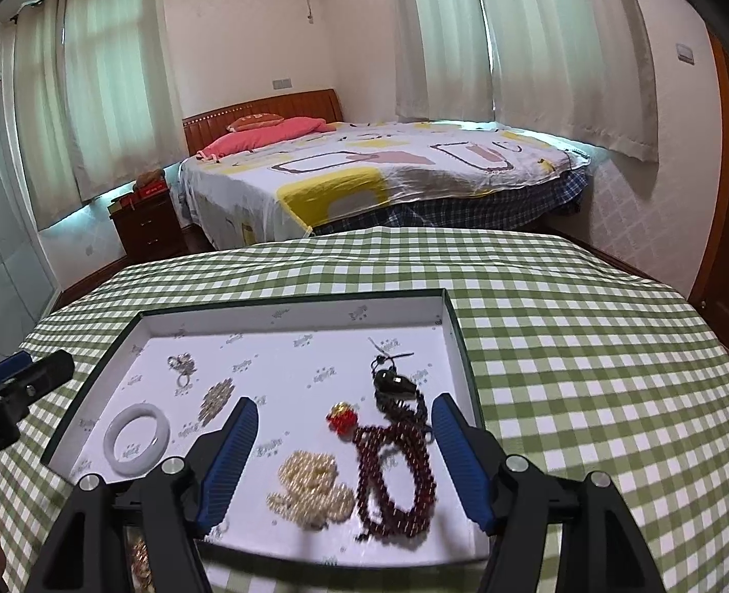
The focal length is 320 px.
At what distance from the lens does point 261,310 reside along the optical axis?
28.1cm

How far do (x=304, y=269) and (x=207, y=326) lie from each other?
0.132 metres

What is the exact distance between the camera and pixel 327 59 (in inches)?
90.14

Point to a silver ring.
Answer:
(180, 365)

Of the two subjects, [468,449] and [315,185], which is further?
[315,185]

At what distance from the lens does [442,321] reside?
10.63 inches

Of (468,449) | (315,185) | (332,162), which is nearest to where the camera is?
(468,449)

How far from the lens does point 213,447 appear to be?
0.077 meters

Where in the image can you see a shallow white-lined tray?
(297, 297)

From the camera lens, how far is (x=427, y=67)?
1512 millimetres

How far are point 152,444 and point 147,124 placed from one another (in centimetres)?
247.0

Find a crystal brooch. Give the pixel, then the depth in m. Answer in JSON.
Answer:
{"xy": [214, 397], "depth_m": 0.226}

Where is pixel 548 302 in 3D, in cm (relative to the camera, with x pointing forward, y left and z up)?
(29.3, -19.5, -0.2)

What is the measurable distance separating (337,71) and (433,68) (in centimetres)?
124.2

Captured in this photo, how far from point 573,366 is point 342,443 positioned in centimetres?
19.8

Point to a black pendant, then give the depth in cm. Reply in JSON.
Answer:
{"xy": [394, 382], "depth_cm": 21.2}

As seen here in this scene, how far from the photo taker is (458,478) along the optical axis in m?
0.082

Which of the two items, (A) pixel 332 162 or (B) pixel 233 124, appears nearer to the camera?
(A) pixel 332 162

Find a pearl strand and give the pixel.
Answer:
(312, 490)

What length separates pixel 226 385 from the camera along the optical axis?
0.774ft

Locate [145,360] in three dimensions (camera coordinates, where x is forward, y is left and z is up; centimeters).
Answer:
(27.0, 23.3, -6.4)

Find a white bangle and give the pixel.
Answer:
(112, 441)

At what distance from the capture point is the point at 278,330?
28.9cm
